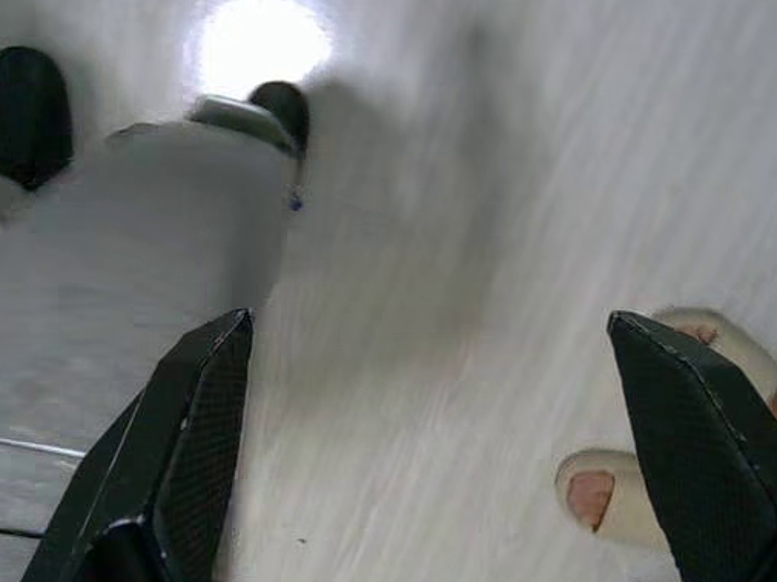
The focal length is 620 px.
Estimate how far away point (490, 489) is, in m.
0.720
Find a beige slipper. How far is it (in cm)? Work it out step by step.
Position in the image: (619, 525)
Edge pixels: (587, 450), (620, 541)
Size in pixels = √((620 - 587)² + (541 - 450)²) = 97 px
Actual size ≈ 10.8 cm
Distance from the camera = focal length · actual size / size in pixels = 620 · 10.8 / 97 = 69.0 cm
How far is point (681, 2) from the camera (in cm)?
56.1
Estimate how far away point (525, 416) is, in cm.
69.2
